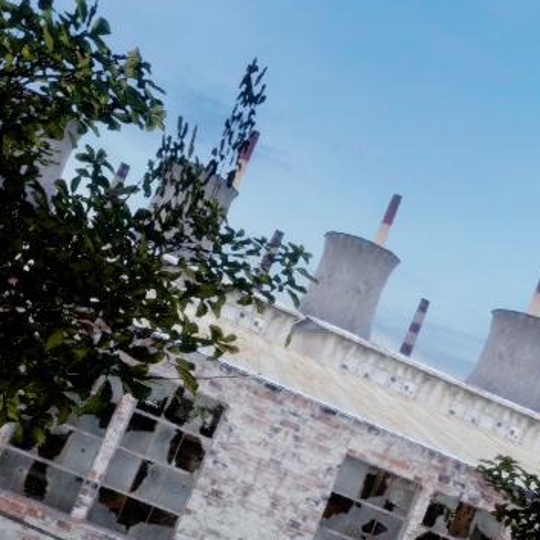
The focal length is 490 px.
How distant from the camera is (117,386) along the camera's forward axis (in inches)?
818

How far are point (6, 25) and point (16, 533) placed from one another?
8930mm

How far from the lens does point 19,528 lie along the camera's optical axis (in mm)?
8916

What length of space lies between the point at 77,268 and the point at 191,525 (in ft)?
26.8

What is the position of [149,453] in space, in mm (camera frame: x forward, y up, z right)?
(17843, -6934, -4508)

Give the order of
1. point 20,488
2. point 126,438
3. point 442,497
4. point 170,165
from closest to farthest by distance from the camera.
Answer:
point 170,165, point 20,488, point 126,438, point 442,497

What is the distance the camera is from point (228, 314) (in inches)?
2582

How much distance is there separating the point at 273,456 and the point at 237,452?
706 mm

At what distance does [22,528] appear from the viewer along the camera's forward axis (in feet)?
29.3

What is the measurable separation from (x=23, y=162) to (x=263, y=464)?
811cm

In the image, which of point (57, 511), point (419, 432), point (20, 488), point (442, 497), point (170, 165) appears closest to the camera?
point (170, 165)

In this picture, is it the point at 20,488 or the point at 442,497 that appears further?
the point at 442,497

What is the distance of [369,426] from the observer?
9741 mm

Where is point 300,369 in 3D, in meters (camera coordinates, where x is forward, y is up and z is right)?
(12.47, -2.62, 0.79)

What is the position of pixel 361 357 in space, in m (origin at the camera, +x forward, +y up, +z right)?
(32.33, -5.97, 6.13)

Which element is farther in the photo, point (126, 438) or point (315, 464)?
point (126, 438)

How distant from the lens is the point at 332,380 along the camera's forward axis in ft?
42.6

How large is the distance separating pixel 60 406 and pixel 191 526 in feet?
26.2

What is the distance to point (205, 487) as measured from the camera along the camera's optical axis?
9.31 metres

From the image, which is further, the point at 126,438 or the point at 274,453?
the point at 126,438

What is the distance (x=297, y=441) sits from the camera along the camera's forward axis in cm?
958

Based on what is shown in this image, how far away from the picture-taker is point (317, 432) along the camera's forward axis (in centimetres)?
963

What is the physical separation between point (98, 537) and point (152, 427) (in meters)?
10.2
